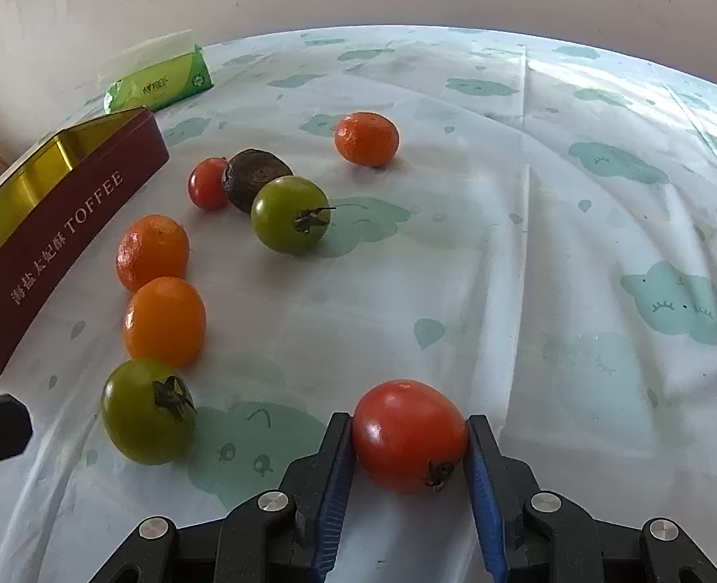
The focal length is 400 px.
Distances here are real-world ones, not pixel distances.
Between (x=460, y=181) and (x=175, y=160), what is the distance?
22.9 centimetres

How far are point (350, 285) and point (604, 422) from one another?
11.6 cm

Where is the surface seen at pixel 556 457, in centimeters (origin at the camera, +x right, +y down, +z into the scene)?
(6.3, 5.4, 11.2)

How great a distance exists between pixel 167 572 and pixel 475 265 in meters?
0.159

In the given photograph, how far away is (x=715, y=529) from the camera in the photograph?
0.077m

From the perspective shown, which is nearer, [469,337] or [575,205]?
[469,337]

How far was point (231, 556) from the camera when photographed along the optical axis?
6.1 cm

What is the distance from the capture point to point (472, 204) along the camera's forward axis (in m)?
0.201

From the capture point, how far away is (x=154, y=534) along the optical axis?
6.4cm

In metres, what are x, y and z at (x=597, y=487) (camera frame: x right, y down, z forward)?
(0.075, 0.062, 0.101)

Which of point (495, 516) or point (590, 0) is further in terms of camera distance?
point (590, 0)

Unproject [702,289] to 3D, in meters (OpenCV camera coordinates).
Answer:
(0.163, -0.005, 0.141)

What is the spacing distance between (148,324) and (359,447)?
0.093m

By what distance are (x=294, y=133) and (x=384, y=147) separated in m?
0.096

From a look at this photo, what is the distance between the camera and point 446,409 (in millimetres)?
105

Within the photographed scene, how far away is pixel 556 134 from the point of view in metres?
0.244

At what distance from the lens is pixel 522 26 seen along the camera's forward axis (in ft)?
1.992

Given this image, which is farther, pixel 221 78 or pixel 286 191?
pixel 221 78

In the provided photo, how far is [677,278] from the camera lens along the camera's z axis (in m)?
0.148

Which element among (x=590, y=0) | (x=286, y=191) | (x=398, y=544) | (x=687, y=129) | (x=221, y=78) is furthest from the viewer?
(x=590, y=0)

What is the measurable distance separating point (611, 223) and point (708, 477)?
0.136 m

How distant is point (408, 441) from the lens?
9.8 centimetres

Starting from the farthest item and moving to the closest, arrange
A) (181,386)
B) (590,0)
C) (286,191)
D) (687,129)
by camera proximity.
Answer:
(590,0), (687,129), (286,191), (181,386)
